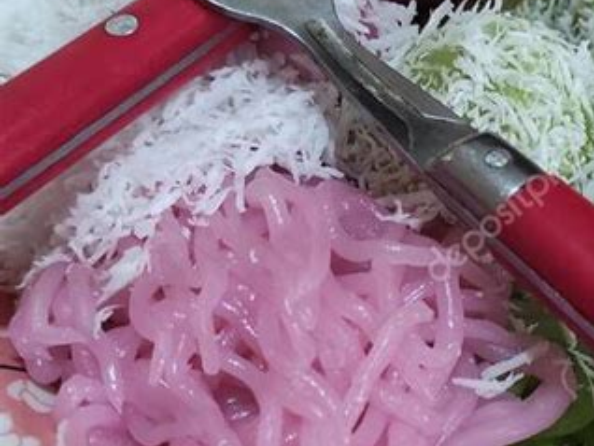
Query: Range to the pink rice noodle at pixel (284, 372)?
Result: 36.7 cm
